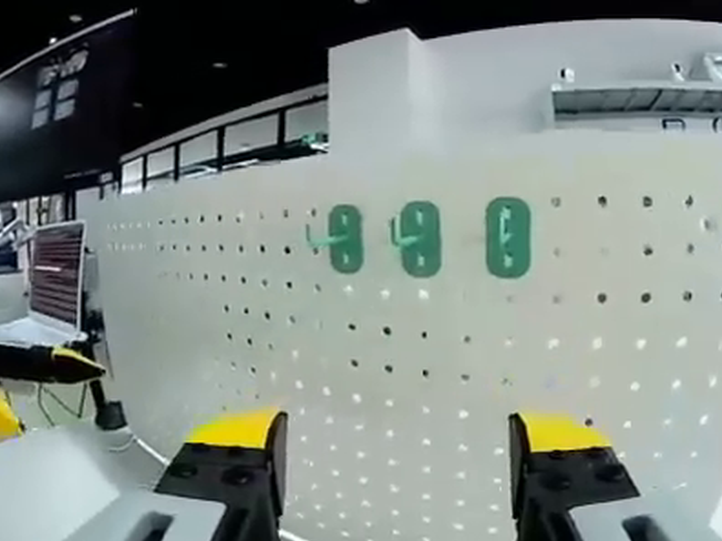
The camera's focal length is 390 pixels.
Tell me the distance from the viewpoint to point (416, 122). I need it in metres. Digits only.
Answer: 2.57
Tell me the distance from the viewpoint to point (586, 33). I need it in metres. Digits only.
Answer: 2.00
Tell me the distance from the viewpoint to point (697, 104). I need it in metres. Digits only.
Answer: 1.60
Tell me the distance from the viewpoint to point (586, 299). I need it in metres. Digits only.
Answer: 0.18
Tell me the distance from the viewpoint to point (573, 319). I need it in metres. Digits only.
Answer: 0.19
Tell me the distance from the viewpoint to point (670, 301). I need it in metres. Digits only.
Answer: 0.16
